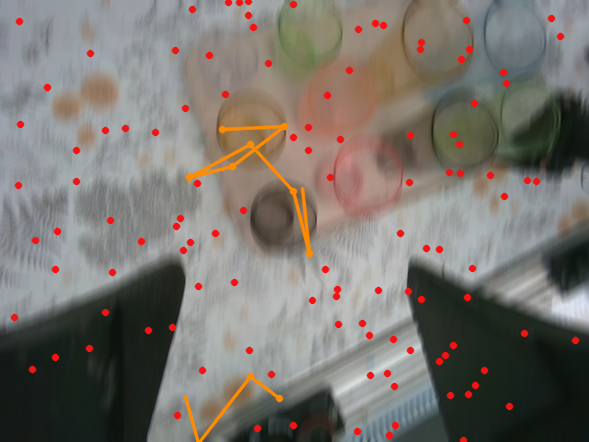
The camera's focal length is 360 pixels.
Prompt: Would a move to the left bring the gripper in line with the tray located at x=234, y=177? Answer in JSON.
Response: {"answer": true}

